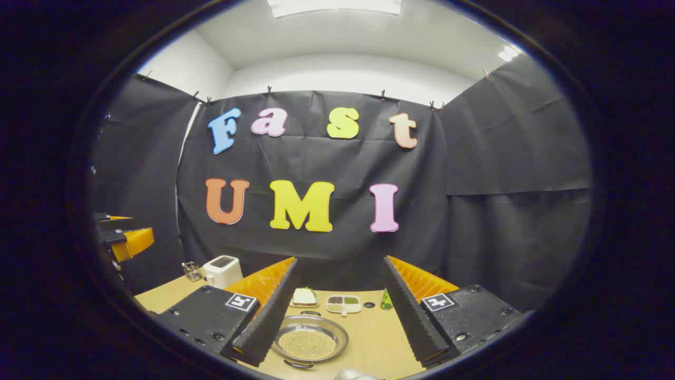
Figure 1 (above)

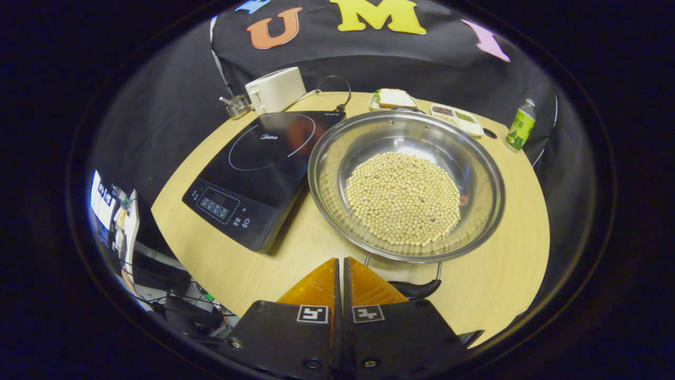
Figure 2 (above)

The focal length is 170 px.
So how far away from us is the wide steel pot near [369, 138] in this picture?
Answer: About 29.0cm
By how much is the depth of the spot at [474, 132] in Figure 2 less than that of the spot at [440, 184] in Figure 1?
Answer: 61.9cm
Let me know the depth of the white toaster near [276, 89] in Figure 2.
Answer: About 42.4cm
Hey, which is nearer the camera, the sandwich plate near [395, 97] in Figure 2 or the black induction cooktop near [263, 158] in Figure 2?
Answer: The black induction cooktop
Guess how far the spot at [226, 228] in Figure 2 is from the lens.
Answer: About 20.2cm
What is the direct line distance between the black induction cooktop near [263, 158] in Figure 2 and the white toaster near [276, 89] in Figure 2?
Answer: About 34.5cm
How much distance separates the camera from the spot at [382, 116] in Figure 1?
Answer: About 98.5cm
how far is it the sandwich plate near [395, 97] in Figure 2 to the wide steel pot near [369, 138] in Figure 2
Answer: About 27.9cm
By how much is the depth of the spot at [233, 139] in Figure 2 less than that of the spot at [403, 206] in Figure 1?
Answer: 58.6cm
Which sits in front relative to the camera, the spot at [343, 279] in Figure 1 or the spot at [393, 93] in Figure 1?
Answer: The spot at [343, 279] in Figure 1
